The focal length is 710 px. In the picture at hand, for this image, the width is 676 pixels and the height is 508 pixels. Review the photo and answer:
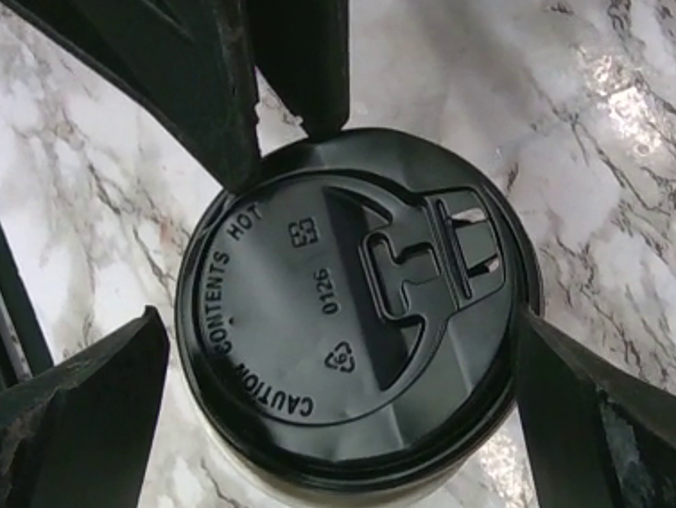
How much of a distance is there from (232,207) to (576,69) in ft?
0.503

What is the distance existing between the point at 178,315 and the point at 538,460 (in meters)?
0.088

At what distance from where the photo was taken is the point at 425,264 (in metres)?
0.158

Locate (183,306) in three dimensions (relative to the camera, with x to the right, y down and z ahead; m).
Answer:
(-0.036, 0.012, 0.168)

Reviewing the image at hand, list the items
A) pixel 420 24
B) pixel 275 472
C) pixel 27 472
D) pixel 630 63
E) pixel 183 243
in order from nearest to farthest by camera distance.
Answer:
pixel 27 472
pixel 275 472
pixel 630 63
pixel 420 24
pixel 183 243

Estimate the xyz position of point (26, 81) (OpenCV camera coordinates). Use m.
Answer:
(-0.160, -0.089, 0.365)

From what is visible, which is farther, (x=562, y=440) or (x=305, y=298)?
(x=305, y=298)

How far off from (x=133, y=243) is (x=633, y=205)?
0.731 ft

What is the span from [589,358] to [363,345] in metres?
0.054

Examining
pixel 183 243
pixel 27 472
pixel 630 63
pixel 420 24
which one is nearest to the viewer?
pixel 27 472

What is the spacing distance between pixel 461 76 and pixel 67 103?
0.658 feet

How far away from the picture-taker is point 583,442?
0.333 feet

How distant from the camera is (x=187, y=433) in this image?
329mm

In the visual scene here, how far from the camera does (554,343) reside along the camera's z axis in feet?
0.402

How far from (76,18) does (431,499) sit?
0.217 meters

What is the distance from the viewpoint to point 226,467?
0.320 meters

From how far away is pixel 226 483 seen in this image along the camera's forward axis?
32.1cm

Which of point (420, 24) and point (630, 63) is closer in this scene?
point (630, 63)

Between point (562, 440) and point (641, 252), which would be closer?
point (562, 440)

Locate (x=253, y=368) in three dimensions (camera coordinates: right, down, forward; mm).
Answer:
(-19, 26, 160)

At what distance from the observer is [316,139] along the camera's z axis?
175 mm

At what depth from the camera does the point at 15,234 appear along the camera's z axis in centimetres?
36.9

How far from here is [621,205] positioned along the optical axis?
25.0 centimetres
